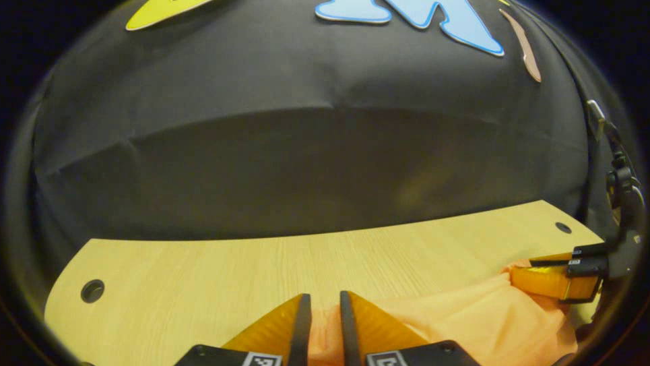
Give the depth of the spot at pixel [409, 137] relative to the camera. about 28.1 centimeters
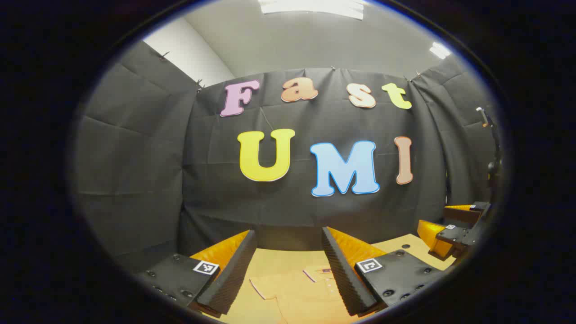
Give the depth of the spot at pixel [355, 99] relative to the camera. about 89.3 centimeters
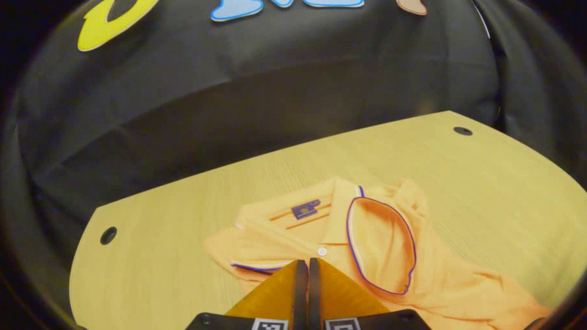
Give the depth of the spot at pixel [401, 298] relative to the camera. about 11.4 centimeters
